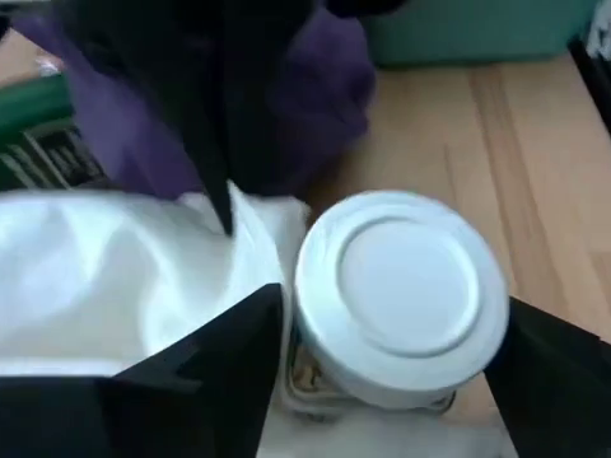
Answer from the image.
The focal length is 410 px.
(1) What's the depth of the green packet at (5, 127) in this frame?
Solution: 7.1 inches
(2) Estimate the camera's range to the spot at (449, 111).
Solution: 10.9 inches
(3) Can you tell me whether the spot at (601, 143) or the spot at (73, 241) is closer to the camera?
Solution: the spot at (73, 241)
